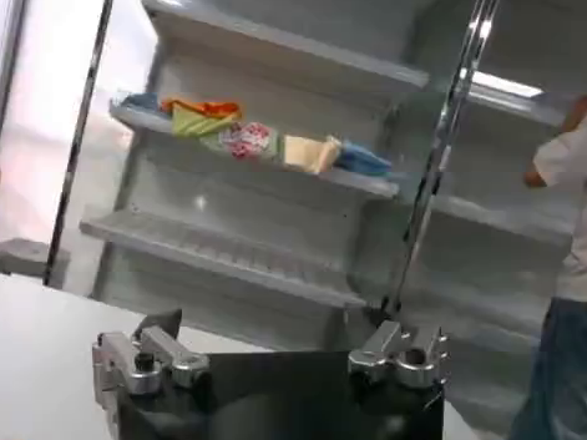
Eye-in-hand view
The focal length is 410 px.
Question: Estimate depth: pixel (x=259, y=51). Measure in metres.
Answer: 1.323 m.

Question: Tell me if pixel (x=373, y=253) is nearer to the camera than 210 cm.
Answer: Yes.

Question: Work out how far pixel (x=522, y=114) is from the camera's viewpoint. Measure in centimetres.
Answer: 118.7 cm.

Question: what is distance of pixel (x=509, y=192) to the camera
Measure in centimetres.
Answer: 125.2 cm.

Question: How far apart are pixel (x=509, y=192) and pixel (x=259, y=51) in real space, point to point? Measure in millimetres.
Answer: 865 mm.

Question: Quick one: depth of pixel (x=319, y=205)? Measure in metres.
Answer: 1.599 m.

